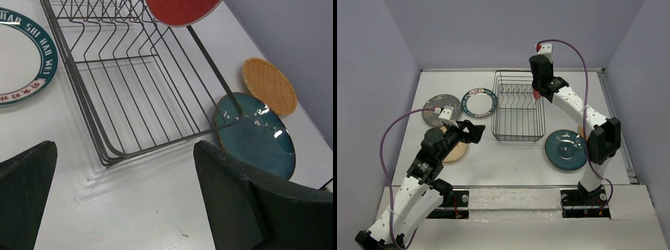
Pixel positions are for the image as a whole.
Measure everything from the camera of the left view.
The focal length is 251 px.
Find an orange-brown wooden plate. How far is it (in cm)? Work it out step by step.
Position in the image: (269, 84)
Edges: (245, 61), (293, 111)
Apparent size = √((293 - 245)² + (111 - 61)²) = 69 px
Physical size ≈ 18.0 cm
Distance from the camera = focal length × physical size / apparent size = 251 × 18.0 / 69 = 65.5 cm
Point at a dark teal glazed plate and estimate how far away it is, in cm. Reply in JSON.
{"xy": [254, 132], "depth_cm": 55.8}
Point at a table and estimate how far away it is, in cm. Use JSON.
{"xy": [140, 228], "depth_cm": 37.3}
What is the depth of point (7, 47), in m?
0.421
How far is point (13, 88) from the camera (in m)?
0.392
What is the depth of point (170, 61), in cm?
56.7
